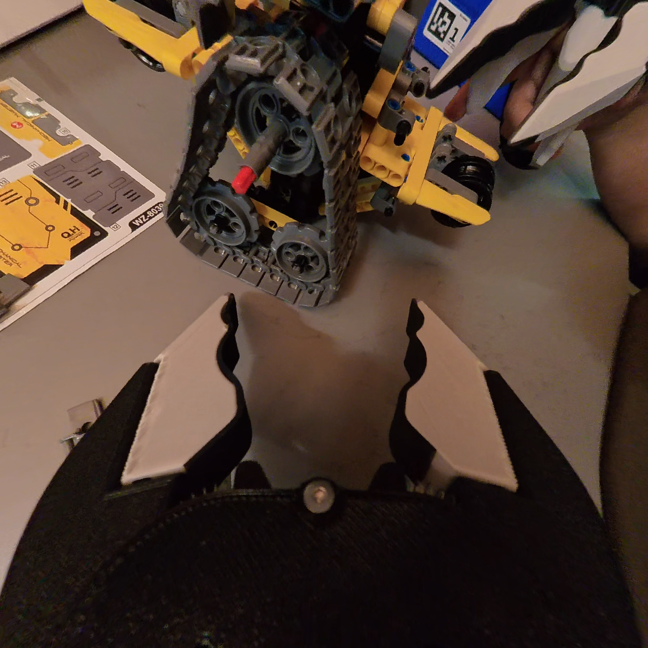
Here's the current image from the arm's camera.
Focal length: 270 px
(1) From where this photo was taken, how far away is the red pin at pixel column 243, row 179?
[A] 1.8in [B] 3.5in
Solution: [B]
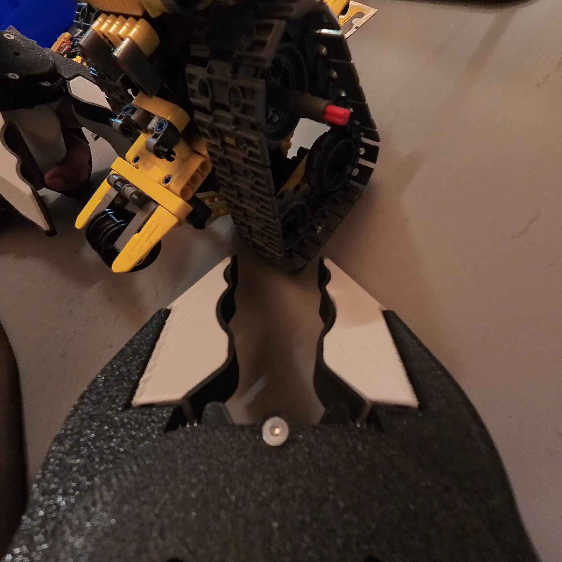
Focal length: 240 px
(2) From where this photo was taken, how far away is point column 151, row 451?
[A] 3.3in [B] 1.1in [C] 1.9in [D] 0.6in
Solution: [C]
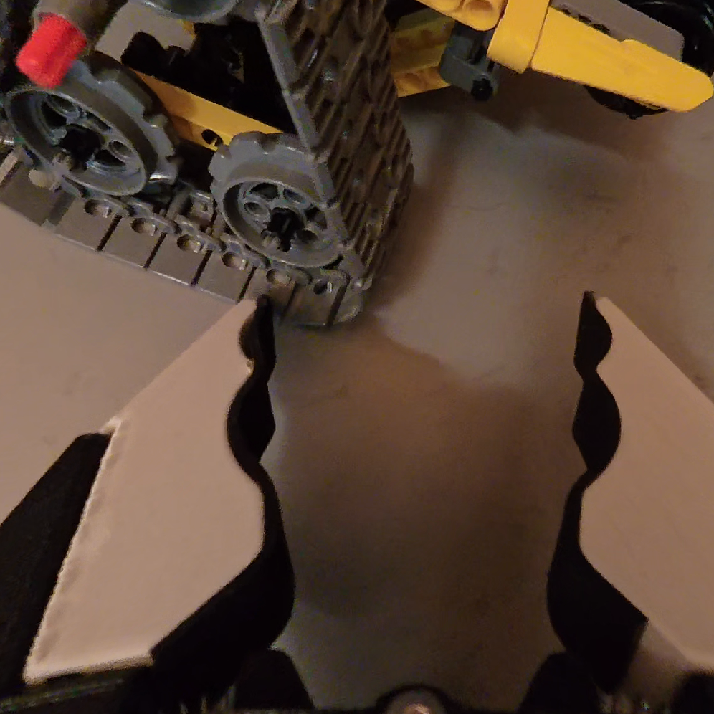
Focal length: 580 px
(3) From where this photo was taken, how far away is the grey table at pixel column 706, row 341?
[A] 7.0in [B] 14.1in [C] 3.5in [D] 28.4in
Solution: [A]
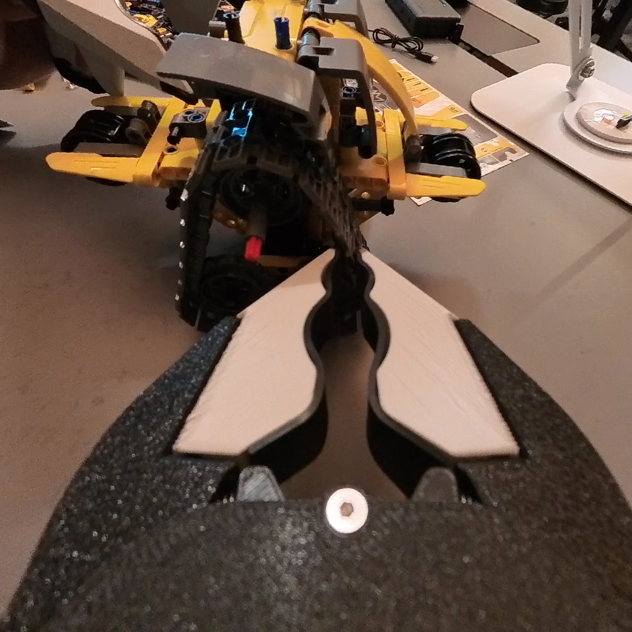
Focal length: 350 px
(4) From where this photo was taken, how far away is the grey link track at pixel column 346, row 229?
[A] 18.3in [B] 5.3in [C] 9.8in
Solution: [B]
